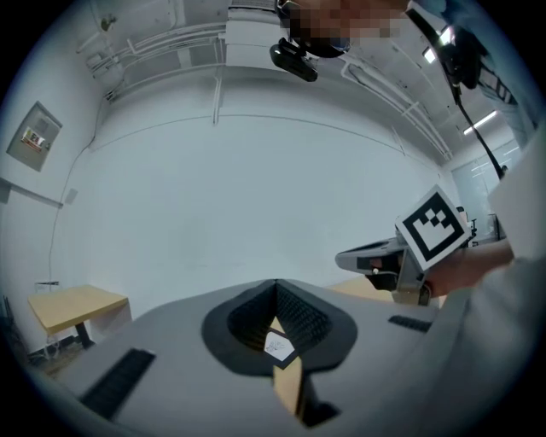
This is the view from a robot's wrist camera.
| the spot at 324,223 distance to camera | 30.2 in. |
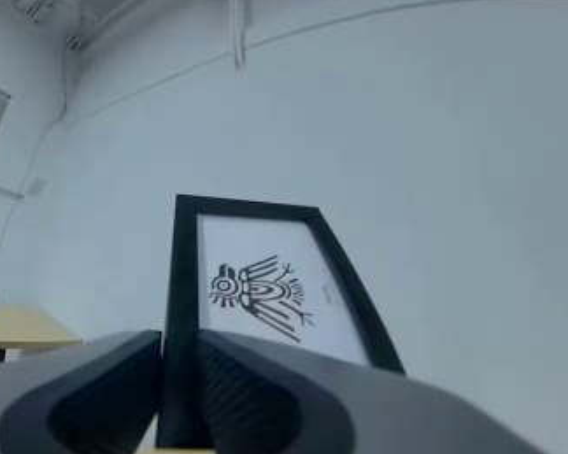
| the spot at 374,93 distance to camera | 28.0 in. |
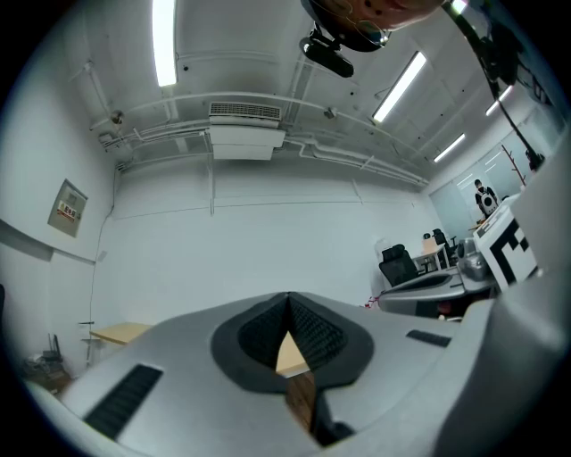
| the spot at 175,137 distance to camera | 47.0 in. |
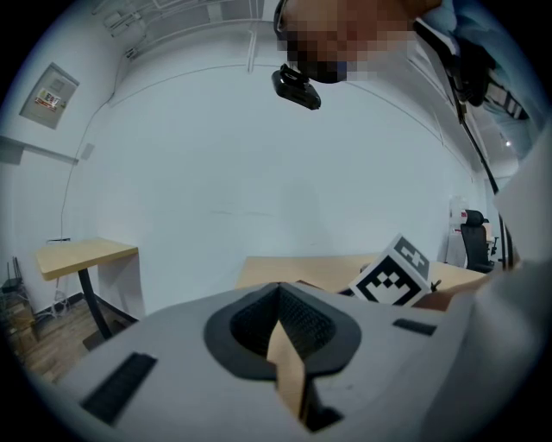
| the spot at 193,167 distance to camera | 23.0 in. |
